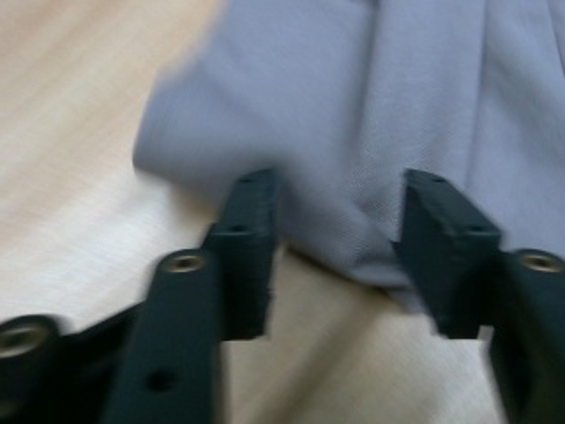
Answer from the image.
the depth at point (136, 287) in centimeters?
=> 11.7 centimetres
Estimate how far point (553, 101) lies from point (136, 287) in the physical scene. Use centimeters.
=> 16.2 centimetres
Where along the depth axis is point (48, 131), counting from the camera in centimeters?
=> 13.8 centimetres
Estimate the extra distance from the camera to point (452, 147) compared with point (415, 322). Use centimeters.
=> 2.0 centimetres
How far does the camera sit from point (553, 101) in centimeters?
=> 13.8 centimetres
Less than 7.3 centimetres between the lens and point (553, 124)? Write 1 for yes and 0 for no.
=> 0
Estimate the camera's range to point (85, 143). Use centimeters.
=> 13.6 centimetres
